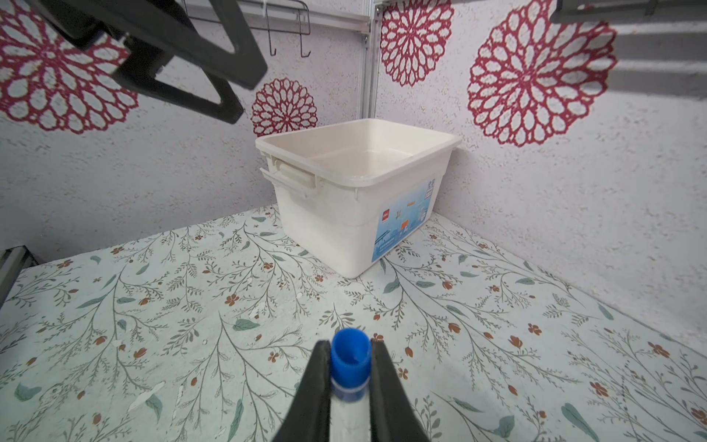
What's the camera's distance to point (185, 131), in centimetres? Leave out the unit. 49.6
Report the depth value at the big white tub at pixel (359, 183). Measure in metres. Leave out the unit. 0.277
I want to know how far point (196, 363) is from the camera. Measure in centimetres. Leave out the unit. 27.3
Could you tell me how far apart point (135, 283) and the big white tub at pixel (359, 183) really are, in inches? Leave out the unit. 14.2
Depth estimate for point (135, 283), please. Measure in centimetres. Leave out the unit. 36.3
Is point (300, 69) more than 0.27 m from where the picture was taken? Yep
